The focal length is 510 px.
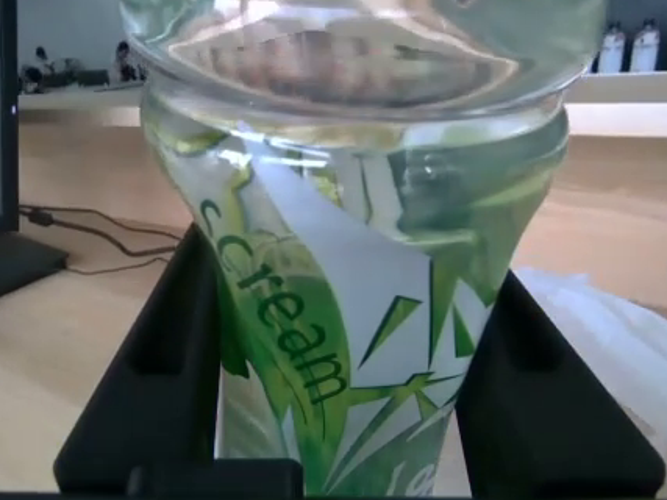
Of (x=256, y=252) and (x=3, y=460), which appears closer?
(x=256, y=252)

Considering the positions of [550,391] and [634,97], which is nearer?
[550,391]

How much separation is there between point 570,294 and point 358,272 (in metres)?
0.209

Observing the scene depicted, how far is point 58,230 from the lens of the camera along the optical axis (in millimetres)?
645

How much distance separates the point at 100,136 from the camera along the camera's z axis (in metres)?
0.603

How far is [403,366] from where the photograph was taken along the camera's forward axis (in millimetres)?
83

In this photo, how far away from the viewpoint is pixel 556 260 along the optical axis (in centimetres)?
44.6

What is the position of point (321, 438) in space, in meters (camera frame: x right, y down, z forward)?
(-0.002, 0.033, 0.091)

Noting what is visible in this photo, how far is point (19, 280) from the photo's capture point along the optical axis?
1.700 ft

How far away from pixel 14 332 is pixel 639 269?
0.531 meters

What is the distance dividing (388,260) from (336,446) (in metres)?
0.038

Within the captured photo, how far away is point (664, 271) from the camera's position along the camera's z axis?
0.415 metres

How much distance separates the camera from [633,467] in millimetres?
68

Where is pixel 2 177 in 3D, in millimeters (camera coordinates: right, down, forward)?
(-255, -56, 373)

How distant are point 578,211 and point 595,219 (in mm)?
14

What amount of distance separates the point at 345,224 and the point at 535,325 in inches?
1.65

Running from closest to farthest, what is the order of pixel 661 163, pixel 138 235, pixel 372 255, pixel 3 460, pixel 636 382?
pixel 372 255 → pixel 636 382 → pixel 3 460 → pixel 661 163 → pixel 138 235

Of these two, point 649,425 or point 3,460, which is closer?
point 649,425

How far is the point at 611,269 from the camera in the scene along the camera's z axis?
1.414 ft

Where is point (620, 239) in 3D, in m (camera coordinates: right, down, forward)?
(0.222, -0.008, 0.418)

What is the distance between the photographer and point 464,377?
0.093 metres

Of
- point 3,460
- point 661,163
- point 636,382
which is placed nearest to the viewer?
point 636,382

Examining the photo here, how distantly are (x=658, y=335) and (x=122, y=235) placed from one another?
554 mm
